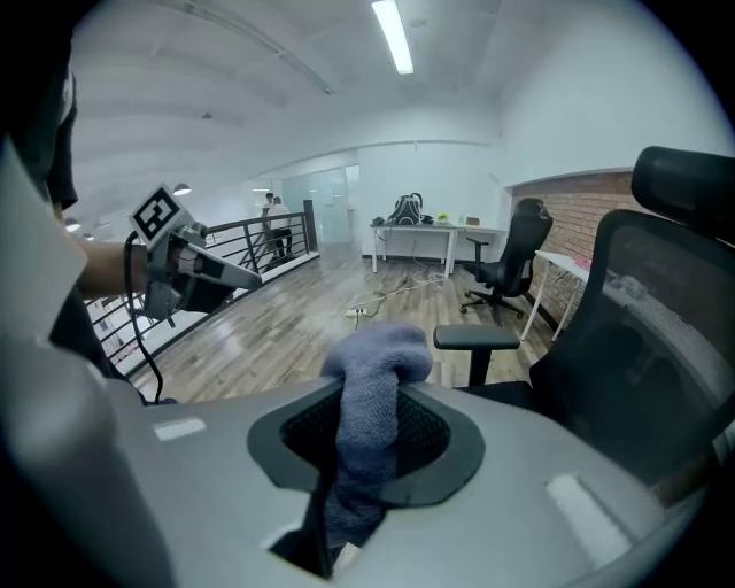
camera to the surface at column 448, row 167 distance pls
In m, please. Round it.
roughly 2.2 meters
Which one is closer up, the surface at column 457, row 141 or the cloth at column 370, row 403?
the cloth at column 370, row 403
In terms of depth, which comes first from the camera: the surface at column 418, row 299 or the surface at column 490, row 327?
the surface at column 490, row 327
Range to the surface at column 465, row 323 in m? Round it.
roughly 1.4 meters
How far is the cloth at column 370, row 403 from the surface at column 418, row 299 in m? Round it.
roughly 1.9 meters
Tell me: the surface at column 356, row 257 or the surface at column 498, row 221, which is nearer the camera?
the surface at column 498, row 221
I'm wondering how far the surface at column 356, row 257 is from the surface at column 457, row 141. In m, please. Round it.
roughly 2.7 meters
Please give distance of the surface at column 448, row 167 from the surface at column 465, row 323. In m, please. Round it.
roughly 2.4 meters
